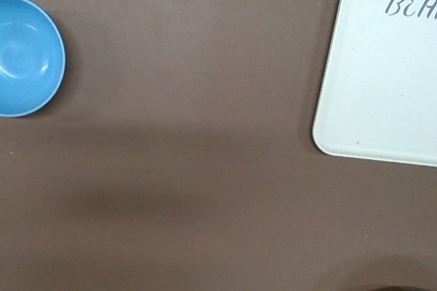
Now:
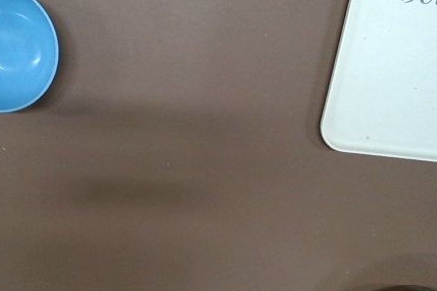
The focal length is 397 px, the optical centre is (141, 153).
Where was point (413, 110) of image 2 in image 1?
[400, 116]
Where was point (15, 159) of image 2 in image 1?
[22, 163]
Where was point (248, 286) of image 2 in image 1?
[247, 288]
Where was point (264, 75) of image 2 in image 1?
[259, 82]
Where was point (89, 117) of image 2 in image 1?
[93, 123]
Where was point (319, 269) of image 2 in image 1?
[314, 270]
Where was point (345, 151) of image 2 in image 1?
[337, 155]
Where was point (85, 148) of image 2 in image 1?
[89, 152]
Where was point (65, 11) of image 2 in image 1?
[71, 23]
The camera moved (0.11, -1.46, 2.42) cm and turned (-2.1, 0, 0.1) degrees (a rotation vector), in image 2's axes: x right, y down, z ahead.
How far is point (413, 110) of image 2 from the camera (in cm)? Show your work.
Match in image 1: (400, 116)
Lens distortion: small
Without the rotation = (400, 116) rotated by (2.1, 0, -0.1) degrees = (401, 101)
Shift in x = 401 − 413 = -12 px
Pixels from centre = 401 − 141 = 260 px
Depth = (focal length × move right − pixels from centre × move ahead) / shift = (397 × 0.11 − 260 × 2.42) / (-12) = (43.67 − 629.2) / (-12) = -585.53 / (-12) = 48.8 cm
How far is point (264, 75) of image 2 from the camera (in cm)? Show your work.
Match in image 1: (259, 82)
Lens distortion: small
Without the rotation = (259, 82) rotated by (2.1, 0, -0.1) degrees = (260, 67)
Shift in y = 67 − 75 = -8 px, too small to triangulate
Depth ≈ 46.8 cm
